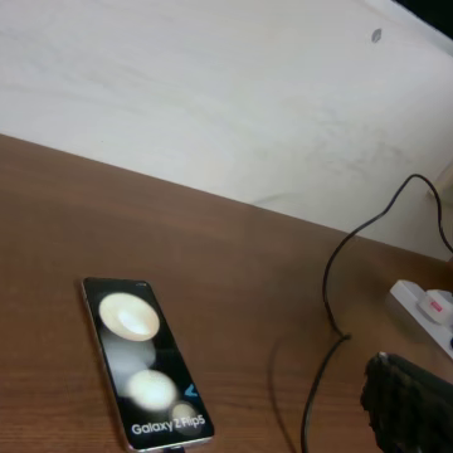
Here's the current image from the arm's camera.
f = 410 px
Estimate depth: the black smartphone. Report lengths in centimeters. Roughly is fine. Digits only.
30
